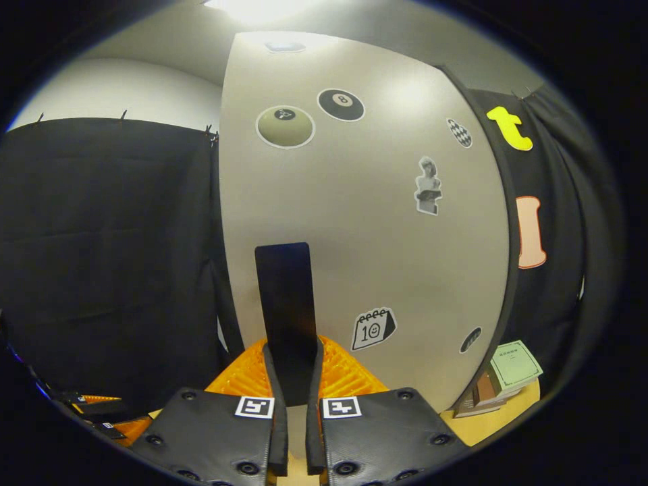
So is the stickered door at [362, 223] further from the camera than 8 centimetres, would you say? Write 1 for yes and 0 for no. 1
Guess how far the surface at [289, 258] is from the lens. Roughly is fine. Spell it out. thirteen centimetres
Say which is more distant from the camera: the surface at [338, 370] or the surface at [227, 223]. the surface at [227, 223]
Camera distance of the surface at [333, 314]? Roughly is fine. Spell it out. seventeen centimetres
Is the surface at [460, 319] more distant from the camera than 30 centimetres? Write 1 for yes and 0 for no. 0
Check if the surface at [449, 268] is closer to camera than the surface at [264, 377]. Write 1 for yes and 0 for no. 0
Report the point-to-point distance between the surface at [333, 314] and the stickered door at [362, 223]. Roughly is fine. Spell it out. nine centimetres
